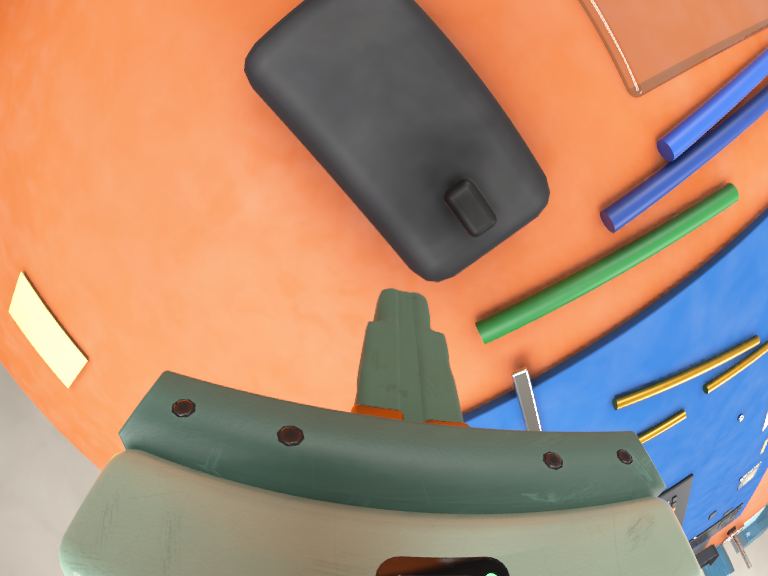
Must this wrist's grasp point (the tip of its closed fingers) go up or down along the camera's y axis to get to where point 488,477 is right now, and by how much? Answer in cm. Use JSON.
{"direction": "down", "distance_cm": 2.4}

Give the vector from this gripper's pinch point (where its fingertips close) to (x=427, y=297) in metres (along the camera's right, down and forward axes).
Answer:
(0.023, -0.003, 0.091)

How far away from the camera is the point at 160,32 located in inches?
6.36

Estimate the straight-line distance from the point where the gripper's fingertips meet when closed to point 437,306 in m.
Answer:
0.099

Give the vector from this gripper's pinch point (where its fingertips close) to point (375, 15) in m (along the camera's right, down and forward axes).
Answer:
(-0.011, -0.141, -0.018)

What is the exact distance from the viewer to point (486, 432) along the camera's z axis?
64 millimetres

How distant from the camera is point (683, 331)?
23.7 centimetres

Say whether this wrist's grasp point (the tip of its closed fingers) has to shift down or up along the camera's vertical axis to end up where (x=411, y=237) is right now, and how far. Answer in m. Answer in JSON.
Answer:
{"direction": "up", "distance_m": 0.037}

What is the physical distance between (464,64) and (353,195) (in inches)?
3.59

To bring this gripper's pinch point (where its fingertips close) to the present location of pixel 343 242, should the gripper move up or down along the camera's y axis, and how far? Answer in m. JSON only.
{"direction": "up", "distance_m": 0.039}

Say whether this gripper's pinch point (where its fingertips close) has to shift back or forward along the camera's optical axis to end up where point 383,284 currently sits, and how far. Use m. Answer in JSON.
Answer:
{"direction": "forward", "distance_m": 0.088}

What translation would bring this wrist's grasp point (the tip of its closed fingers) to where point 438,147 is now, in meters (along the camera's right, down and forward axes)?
(0.020, -0.079, 0.011)

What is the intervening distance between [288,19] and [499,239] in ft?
0.541

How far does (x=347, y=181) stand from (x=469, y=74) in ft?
0.277

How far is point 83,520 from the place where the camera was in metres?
0.029

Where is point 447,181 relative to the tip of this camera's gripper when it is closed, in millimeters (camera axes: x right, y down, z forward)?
(25, -64, 18)

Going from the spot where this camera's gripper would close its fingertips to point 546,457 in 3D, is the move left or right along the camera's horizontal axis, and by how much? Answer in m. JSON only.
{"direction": "right", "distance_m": 0.025}

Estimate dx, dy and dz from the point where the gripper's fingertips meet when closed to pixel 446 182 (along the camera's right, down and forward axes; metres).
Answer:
(0.025, -0.063, 0.019)

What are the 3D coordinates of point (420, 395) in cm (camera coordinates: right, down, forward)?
(1.0, 2.9, 9.1)

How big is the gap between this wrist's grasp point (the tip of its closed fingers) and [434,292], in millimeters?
94
